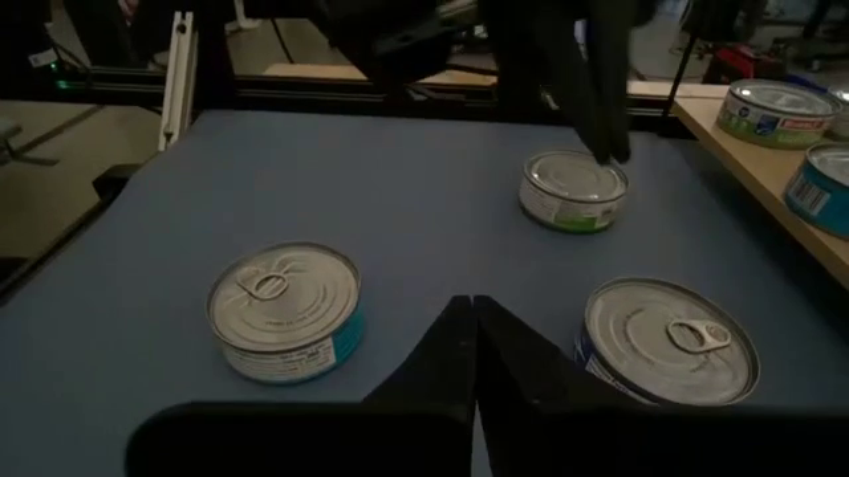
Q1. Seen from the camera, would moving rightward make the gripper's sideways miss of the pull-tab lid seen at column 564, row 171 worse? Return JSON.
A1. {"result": "no"}

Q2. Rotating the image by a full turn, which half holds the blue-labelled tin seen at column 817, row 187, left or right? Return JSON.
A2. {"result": "right"}

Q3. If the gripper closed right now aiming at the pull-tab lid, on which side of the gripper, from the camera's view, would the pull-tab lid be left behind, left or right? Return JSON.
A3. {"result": "right"}

